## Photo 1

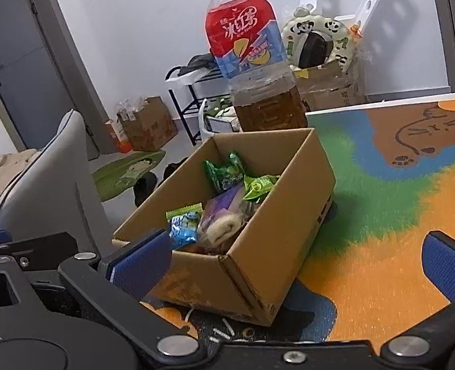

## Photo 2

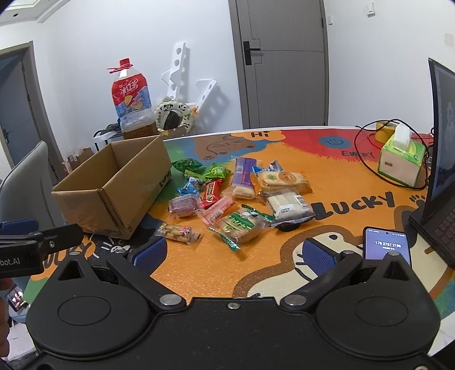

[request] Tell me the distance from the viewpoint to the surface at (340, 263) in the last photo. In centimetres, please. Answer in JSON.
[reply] {"result_cm": 7.7}
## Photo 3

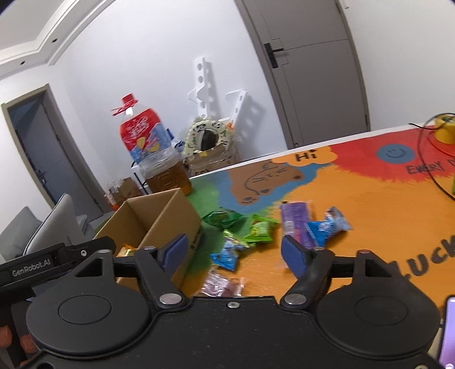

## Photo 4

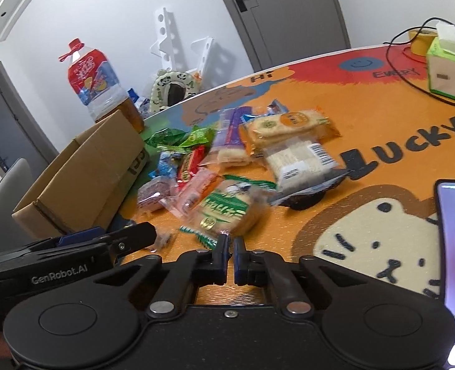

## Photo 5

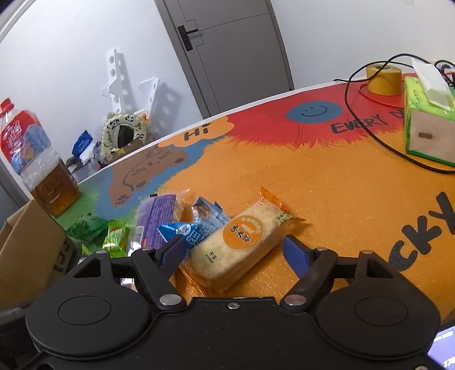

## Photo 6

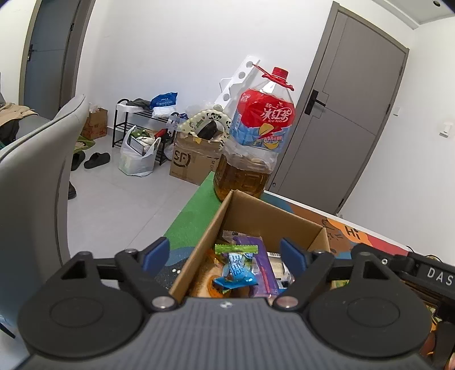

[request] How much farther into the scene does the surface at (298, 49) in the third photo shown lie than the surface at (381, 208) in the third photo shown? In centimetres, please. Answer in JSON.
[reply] {"result_cm": 116.2}
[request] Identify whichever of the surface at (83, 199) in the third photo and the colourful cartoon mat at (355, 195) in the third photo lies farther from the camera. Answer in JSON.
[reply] {"result": "surface at (83, 199) in the third photo"}
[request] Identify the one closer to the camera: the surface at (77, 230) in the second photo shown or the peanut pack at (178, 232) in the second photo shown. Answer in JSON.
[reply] {"result": "surface at (77, 230) in the second photo shown"}
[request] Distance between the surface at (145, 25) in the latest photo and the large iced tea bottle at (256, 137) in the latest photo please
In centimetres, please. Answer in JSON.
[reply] {"result_cm": 207.2}
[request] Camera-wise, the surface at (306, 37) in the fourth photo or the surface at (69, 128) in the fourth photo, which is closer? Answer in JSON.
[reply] {"result": "surface at (306, 37) in the fourth photo"}
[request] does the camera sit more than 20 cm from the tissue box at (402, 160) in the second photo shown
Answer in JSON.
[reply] {"result": true}
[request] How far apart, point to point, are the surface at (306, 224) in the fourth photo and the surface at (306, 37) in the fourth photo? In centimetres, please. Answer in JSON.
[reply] {"result_cm": 186.0}
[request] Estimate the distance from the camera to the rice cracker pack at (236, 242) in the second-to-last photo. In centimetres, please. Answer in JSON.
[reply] {"result_cm": 14.4}
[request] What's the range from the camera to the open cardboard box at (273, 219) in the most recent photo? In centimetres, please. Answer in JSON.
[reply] {"result_cm": 30.1}
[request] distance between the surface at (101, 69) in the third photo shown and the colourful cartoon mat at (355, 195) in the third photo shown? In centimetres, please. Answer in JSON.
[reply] {"result_cm": 251.5}
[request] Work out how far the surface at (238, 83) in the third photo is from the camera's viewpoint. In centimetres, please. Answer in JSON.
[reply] {"result_cm": 168.2}
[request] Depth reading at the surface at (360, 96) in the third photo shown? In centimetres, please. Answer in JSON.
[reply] {"result_cm": 152.2}
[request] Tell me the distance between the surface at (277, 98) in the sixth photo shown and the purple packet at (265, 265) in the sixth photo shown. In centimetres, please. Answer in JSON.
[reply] {"result_cm": 27.6}
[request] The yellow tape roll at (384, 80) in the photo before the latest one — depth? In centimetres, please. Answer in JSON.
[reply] {"result_cm": 27.8}
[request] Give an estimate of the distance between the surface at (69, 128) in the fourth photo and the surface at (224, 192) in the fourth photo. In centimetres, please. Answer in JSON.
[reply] {"result_cm": 276.8}
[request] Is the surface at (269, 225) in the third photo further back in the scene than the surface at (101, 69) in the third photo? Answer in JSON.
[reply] {"result": false}
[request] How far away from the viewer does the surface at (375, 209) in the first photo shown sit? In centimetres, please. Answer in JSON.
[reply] {"result_cm": 41.9}
